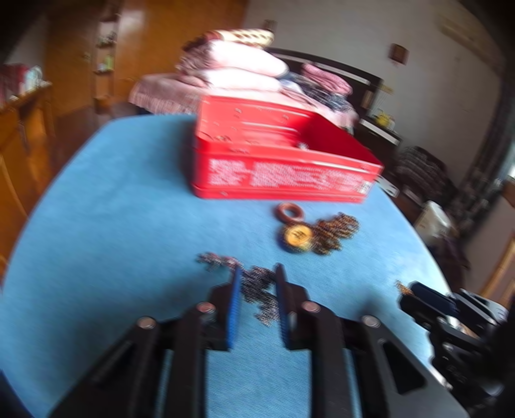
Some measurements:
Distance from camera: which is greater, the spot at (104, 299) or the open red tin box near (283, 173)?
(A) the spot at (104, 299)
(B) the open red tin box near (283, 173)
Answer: B
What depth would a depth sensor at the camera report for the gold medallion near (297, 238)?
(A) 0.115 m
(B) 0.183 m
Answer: B
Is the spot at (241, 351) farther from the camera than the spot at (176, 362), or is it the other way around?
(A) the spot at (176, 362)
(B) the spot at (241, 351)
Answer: B
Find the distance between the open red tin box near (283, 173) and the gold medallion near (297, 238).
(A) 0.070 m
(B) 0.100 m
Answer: A
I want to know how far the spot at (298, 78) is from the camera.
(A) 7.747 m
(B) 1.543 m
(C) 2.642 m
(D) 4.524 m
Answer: B
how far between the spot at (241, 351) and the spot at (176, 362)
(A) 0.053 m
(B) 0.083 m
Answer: B
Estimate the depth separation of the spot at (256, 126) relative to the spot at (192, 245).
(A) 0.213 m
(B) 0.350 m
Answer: A
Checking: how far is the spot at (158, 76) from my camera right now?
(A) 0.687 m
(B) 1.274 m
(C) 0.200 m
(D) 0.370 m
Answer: B
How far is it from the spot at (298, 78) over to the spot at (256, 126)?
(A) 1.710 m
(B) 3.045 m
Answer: A
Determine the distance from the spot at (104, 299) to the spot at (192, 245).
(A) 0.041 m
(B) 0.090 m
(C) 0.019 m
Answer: B
